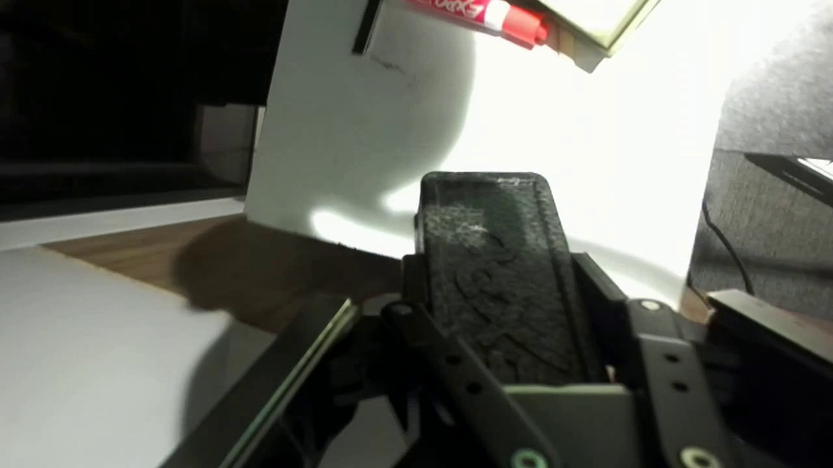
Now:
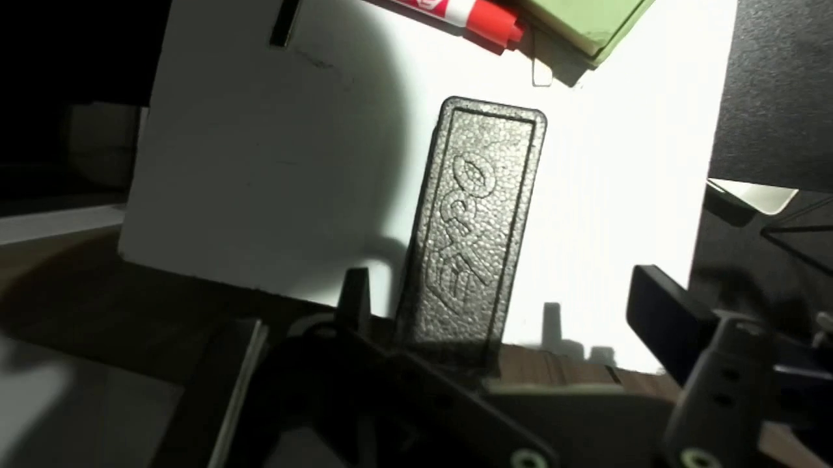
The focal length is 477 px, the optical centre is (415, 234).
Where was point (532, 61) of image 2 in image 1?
[557, 53]
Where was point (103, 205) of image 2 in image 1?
[228, 197]
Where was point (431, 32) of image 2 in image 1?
[475, 35]
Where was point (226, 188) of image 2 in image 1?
[319, 165]
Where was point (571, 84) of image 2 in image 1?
[590, 71]
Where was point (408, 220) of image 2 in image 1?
hidden
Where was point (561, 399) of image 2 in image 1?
on the gripper
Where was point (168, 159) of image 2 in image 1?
[279, 145]
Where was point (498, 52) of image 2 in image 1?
[529, 47]
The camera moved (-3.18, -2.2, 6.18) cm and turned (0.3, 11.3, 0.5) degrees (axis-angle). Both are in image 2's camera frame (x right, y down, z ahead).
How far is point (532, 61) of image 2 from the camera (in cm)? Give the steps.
In image 1: (557, 53)
Lens distortion: small
Corrected for the turn = (557, 53) rotated by (-0.3, -11.3, -0.5) degrees = (457, 62)
Disparity in x = 457 - 532 = -75 px
Pixels from centre = 457 - 415 = 42 px
Depth = (focal length * move right - pixels from centre * move ahead) / disparity = (477 * (-3.18) - 42 * 6.18) / (-75) = (-1516.86 - 259.56) / (-75) = -1776.42 / (-75) = 23.7 cm
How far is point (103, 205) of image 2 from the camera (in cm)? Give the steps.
In image 1: (228, 197)
Lens distortion: small
Corrected for the turn = (228, 197) rotated by (-0.3, -11.3, -0.5) degrees = (108, 198)
Disparity in y = 198 - 205 = -7 px, too small to triangulate
Depth: about 102.8 cm
